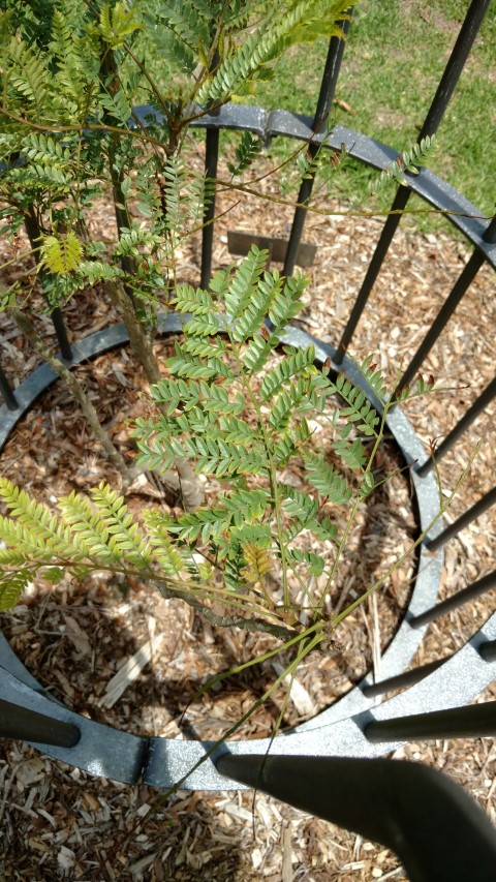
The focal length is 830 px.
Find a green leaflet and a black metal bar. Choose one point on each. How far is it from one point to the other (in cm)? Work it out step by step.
Green leaflet: pixel (288, 370), depth ≈ 84.9 cm
Black metal bar: pixel (313, 147), depth ≈ 118.0 cm
Offset in the image plane ≈ 35.1 cm
Depth offset = 118.0 - 84.9 = 33.1 cm
Distance = √(offset in the image plane² + depth offset²) = √(35.1² + 33.1²) = 48.2 cm
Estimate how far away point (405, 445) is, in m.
1.429
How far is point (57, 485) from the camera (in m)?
1.372
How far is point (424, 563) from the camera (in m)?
1.367
